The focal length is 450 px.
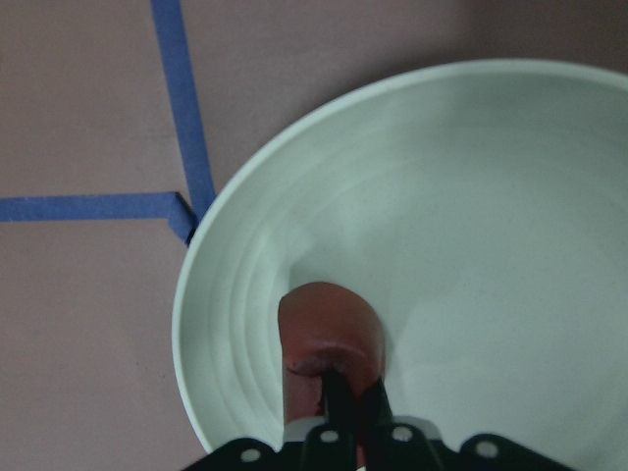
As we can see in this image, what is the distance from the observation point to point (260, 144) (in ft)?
0.51

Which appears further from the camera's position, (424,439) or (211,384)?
(211,384)

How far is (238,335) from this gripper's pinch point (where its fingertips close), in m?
0.05

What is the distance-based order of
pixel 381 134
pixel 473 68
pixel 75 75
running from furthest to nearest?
1. pixel 75 75
2. pixel 381 134
3. pixel 473 68

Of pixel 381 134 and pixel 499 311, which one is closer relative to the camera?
pixel 381 134

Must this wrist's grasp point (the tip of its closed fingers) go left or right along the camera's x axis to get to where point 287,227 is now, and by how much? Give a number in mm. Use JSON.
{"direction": "left", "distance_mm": 23}

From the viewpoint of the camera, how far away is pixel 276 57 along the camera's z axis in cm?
14.4

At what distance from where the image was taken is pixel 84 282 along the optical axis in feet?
0.62

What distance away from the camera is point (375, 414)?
0.13m

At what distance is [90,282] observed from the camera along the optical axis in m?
0.19

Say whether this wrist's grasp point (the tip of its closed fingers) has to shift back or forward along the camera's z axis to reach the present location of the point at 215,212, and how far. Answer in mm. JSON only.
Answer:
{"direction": "back", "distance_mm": 24}

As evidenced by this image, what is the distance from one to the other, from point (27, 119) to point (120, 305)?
8.0 centimetres

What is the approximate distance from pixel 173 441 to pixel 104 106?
0.15m

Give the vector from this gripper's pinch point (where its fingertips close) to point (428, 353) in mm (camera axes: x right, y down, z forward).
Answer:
(29, -14, 10)

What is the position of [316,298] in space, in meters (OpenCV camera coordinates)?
(0.000, 0.021, 0.154)

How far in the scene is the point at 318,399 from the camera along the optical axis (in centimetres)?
13.5

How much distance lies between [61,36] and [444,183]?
0.14 metres

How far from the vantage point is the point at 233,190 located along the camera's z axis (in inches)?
5.23

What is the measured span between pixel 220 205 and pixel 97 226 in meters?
0.07

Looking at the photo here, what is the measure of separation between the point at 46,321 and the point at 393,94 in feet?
0.58

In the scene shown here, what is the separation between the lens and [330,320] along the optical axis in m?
0.15

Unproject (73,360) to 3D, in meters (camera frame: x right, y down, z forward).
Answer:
(-0.111, 0.056, 0.207)

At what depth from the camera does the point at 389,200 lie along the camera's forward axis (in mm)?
151

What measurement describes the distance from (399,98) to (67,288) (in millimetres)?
158

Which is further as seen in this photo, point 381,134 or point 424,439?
point 381,134

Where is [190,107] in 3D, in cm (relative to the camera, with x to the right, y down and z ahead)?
(-4.3, -4.4, 15.5)

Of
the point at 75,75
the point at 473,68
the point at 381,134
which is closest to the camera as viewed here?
the point at 473,68
